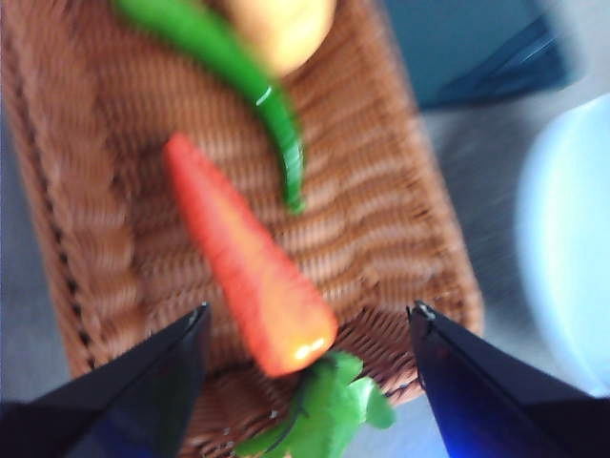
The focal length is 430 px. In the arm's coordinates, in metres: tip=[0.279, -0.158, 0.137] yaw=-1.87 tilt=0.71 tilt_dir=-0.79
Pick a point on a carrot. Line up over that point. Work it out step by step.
Carrot: pixel (243, 262)
Spot straight below the gripper: (257, 325)
Gap right in the image: about -0.006 m
Gap up in the image: about 0.029 m
Image right, in the arm's axes = (cos(yaw), sin(yaw)) = (cos(-1.87), sin(-1.87)) = (-0.295, -0.956)
Image up, in the arm's axes = (-sin(yaw), cos(yaw)) = (0.956, -0.295)
Move = gap right * image right + gap up * image up = -0.006 * (-0.295, -0.956) + 0.029 * (0.956, -0.295) = (0.029, -0.003) m
Target = tip + move = (0.279, -0.158) + (0.029, -0.003) = (0.308, -0.161) m
Length of the move = sqrt(0.029^2 + (-0.003)^2) = 0.029 m
Already lined up (within 0.02 m)? 0.029 >= 0.02, so no
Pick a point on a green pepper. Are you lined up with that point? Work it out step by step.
Green pepper: pixel (238, 81)
Spot straight below the gripper: (257, 325)
Gap right in the image: about -0.008 m
Gap up in the image: about 0.137 m
Image right, in the arm's axes = (cos(yaw), sin(yaw)) = (cos(-1.87), sin(-1.87)) = (-0.295, -0.956)
Image up, in the arm's axes = (-sin(yaw), cos(yaw)) = (0.956, -0.295)
Move = gap right * image right + gap up * image up = -0.008 * (-0.295, -0.956) + 0.137 * (0.956, -0.295) = (0.133, -0.033) m
Target = tip + move = (0.279, -0.158) + (0.133, -0.033) = (0.412, -0.191) m
Length of the move = sqrt(0.133^2 + (-0.033)^2) = 0.137 m
Lined up (within 0.02 m)? 0.137 >= 0.02, so no
